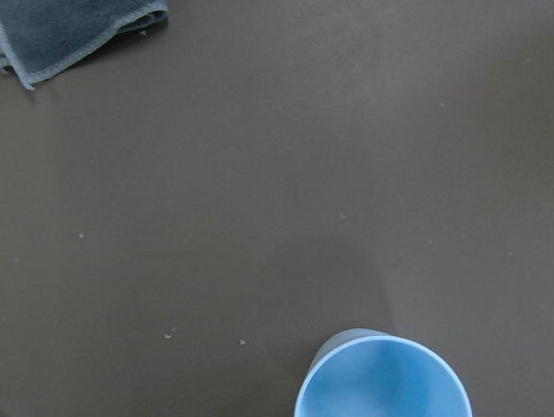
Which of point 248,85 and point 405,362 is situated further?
point 248,85

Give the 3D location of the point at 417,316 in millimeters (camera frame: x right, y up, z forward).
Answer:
(84, -65, 305)

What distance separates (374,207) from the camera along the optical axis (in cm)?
31.1

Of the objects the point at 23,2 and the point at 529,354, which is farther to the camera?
the point at 23,2

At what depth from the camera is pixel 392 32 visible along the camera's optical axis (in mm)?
320

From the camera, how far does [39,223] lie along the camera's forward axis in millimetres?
318

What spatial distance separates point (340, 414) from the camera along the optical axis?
0.299 m

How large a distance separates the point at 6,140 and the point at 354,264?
237 mm

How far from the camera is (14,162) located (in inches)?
12.69

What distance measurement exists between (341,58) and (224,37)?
76 mm

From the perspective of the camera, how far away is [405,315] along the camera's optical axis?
1.001 feet

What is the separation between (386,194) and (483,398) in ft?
0.437

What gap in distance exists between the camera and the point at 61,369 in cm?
31.0

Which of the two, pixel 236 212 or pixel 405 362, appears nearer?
pixel 405 362

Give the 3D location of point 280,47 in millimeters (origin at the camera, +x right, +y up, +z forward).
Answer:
(2, 102, 322)

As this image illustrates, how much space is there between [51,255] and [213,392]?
133 millimetres

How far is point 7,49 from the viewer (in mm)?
317

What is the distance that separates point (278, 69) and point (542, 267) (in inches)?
7.89

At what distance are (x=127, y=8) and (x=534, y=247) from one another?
288 millimetres

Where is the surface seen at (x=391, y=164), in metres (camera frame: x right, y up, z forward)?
(0.070, 0.027, 0.313)

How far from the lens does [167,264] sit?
31.3 cm
